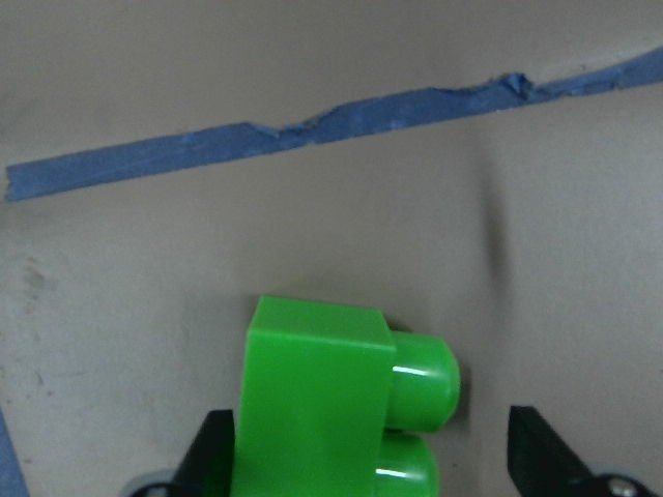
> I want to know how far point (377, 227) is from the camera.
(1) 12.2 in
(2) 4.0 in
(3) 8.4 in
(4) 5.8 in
(4)
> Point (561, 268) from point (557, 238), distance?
0.4 in
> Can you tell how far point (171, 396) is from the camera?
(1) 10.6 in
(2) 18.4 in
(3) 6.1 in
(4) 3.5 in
(3)
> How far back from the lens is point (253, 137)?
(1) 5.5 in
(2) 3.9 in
(1)
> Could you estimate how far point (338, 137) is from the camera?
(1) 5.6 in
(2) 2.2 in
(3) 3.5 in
(1)
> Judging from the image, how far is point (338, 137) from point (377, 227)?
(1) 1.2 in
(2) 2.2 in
(1)
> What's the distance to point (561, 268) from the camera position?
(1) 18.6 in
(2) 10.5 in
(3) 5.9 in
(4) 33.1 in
(3)
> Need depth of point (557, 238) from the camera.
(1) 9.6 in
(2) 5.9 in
(2)
